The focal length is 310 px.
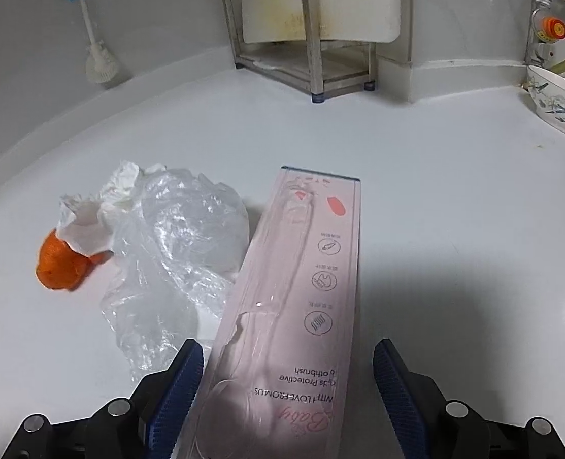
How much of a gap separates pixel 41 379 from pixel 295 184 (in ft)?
0.656

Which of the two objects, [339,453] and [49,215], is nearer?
[339,453]

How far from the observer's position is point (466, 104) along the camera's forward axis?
11.61 inches

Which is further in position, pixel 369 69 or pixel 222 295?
pixel 369 69

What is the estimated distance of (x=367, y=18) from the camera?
0.663 feet

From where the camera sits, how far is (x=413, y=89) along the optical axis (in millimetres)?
285

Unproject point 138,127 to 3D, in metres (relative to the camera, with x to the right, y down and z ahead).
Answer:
(-0.169, -0.127, 0.331)

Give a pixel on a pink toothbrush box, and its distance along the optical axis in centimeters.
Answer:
(297, 314), 12.8 centimeters

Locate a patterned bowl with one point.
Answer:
[563, 100]

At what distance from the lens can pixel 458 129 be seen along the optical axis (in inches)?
9.87

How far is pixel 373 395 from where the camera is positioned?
0.354ft

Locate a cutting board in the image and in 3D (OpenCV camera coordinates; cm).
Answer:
(297, 30), at (1.4, -20.7, 27.5)

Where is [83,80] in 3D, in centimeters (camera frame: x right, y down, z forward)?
(-27.9, -22.3, 34.2)

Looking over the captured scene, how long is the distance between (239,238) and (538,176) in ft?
0.816

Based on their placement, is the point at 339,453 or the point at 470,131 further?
the point at 470,131

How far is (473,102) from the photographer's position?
30.1cm

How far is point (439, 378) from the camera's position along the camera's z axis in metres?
0.108

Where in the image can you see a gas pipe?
(551, 24)

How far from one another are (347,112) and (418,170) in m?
0.106

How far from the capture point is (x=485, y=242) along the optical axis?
6.14 inches

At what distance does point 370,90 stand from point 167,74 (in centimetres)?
28.8
